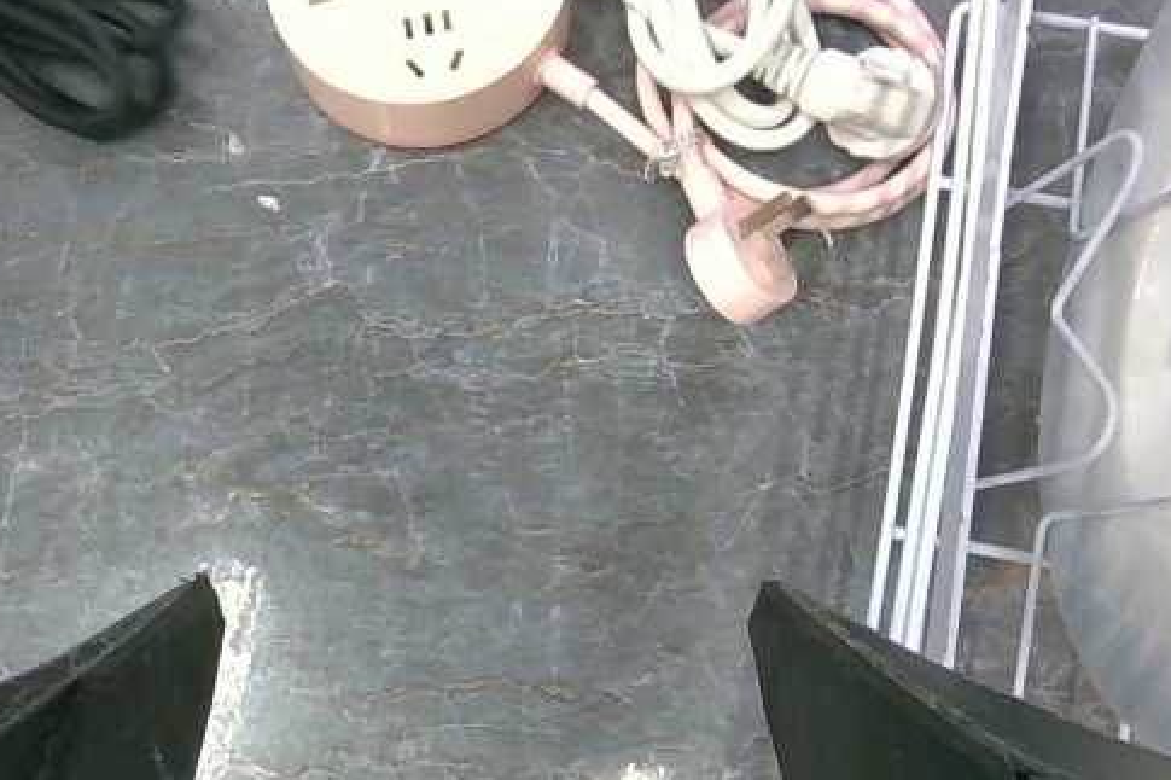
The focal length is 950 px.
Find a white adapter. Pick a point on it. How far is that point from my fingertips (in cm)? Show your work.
Where the fingertips would meet: at (485, 607), depth ≈ 14.9 cm
White adapter: at (418, 3), depth ≈ 30.2 cm
Forward = object depth - fingertip depth = 30.2 - 14.9 = 15.3 cm
Right of the fingertips ≈ -2.3 cm
Down from the fingertips ≈ -17.2 cm
Straight-line distance = sqrt(forward^2 + right^2 + down^2) = sqrt(15.3^2 + (-2.3)^2 + (-17.2)^2) = 23.1 cm
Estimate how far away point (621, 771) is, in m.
0.290
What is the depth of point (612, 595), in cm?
29.8
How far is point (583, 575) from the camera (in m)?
0.300
